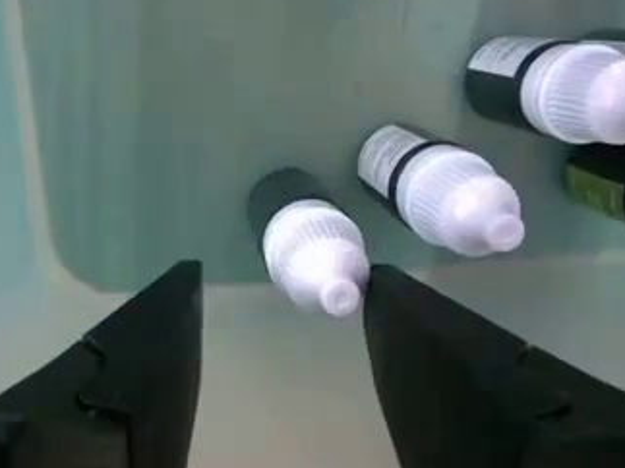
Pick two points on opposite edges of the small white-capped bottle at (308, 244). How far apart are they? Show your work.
Actual size ≈ 1.8 cm
Endpoints: (265, 266), (353, 222)
Size in the image = √((353 − 265)² + (266 − 222)²) = 98 px
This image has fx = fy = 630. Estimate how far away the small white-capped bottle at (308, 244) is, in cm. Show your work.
Distance from the camera = focal length × actual size / size in the image = 630 × 1.8 / 98 = 11.6 cm
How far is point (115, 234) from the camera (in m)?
0.138
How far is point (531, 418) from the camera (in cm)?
5.9
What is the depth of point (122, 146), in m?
0.133
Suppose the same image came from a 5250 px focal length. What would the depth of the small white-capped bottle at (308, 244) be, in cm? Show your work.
Distance from the camera = focal length × actual size / size in the image = 5250 × 1.8 / 98 = 96.4 cm
